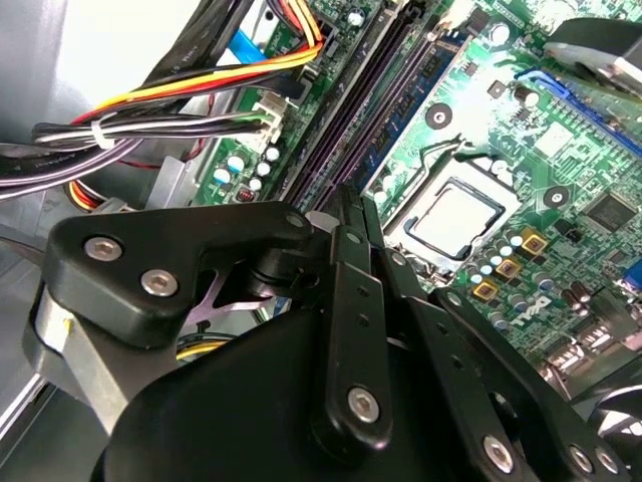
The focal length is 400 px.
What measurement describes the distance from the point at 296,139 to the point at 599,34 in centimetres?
11.4

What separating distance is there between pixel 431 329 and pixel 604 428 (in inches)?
6.55

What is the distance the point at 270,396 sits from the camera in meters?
0.067

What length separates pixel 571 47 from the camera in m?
0.123

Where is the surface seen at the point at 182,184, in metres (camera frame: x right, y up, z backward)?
(-0.073, 0.028, -0.210)

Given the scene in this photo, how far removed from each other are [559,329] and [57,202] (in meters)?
0.283

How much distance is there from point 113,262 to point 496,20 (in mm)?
165

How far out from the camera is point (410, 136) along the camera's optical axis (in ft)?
0.603

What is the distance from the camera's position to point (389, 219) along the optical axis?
204mm

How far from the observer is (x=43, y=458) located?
0.643 ft

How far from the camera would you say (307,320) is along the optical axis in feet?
0.289

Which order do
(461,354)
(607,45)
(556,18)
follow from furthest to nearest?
(556,18) > (607,45) > (461,354)

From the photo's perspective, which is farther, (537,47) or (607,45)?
(537,47)

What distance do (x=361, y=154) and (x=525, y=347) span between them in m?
0.171

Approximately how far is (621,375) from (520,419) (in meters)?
0.138

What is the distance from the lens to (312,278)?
0.113m

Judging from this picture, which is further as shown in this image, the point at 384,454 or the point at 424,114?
the point at 424,114

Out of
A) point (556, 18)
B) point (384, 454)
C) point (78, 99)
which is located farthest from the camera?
point (78, 99)

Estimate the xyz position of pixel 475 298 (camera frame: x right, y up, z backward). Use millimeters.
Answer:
(92, -36, -232)

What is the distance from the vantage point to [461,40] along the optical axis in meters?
0.156

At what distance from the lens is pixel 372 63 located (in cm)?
16.2

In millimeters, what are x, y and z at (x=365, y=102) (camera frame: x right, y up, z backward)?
(20, 58, -171)
